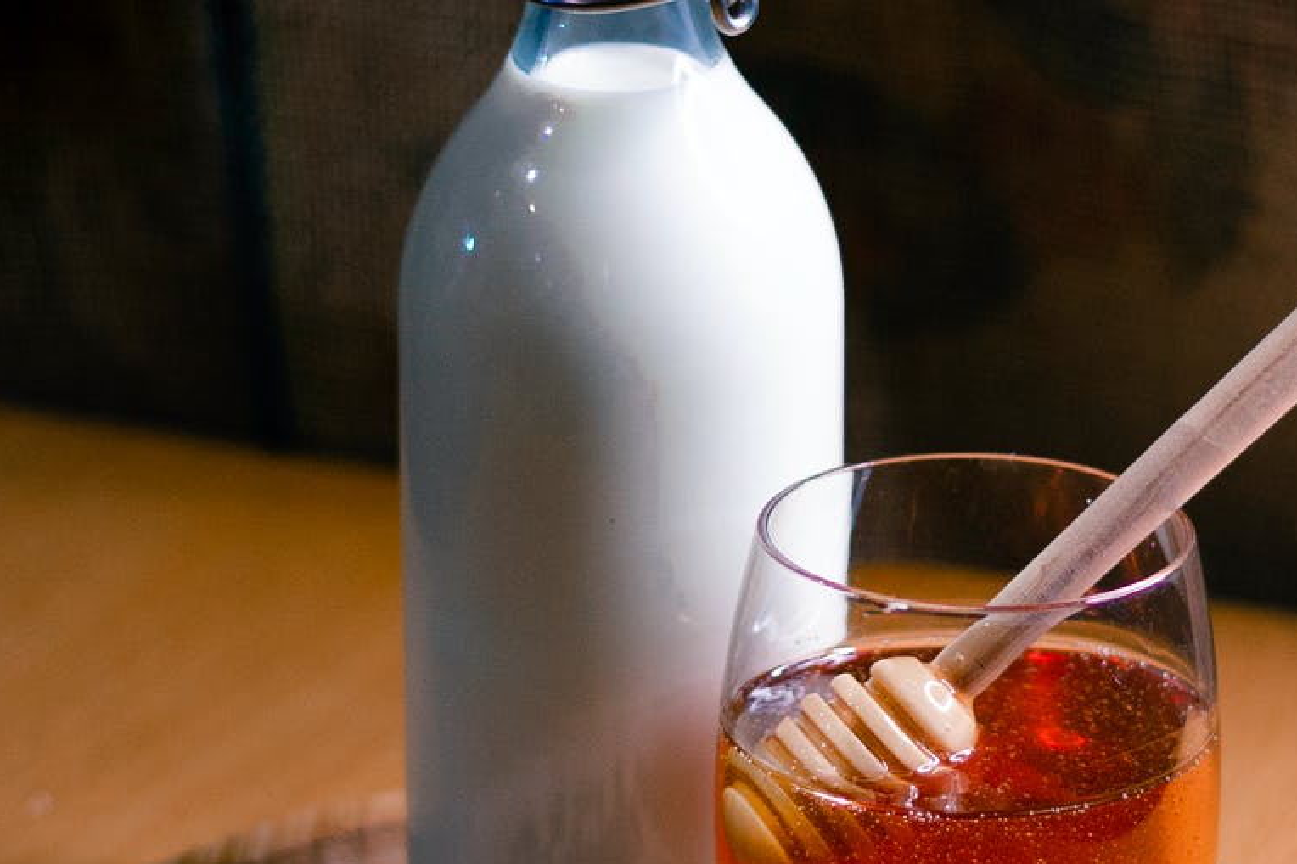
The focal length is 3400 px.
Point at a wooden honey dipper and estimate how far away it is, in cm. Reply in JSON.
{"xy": [1061, 569], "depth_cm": 54.3}
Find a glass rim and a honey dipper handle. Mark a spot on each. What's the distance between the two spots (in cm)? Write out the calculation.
Glass rim: pixel (975, 610), depth ≈ 51.7 cm
Honey dipper handle: pixel (1194, 448), depth ≈ 53.6 cm
Gap across the image ≈ 4.3 cm
Depth gap = 53.6 - 51.7 = 1.9 cm
Straight-line distance = √(gap across the image² + depth gap²) = √(4.3² + 1.9²) = 4.7 cm
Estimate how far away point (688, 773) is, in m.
0.580
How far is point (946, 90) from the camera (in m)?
0.828
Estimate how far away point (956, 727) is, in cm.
53.8
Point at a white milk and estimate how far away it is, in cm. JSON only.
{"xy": [596, 516], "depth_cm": 55.7}
